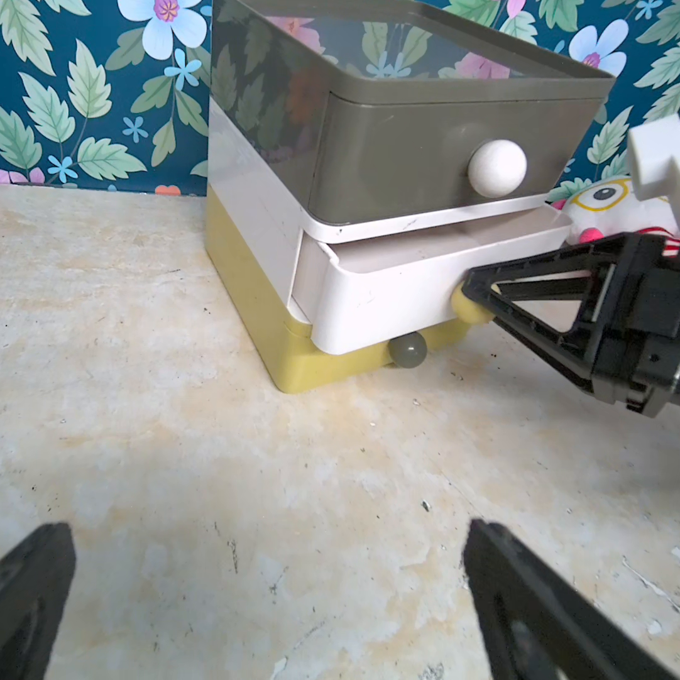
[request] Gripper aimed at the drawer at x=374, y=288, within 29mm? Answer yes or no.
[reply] No
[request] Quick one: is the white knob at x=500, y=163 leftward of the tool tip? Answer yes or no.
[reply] No
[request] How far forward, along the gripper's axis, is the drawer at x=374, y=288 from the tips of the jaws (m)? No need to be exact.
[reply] 0.16m
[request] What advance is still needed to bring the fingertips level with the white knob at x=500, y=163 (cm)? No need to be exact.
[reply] 18cm
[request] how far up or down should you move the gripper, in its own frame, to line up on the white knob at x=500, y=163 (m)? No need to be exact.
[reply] 0.05m up
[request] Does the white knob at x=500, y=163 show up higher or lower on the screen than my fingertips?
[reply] Higher
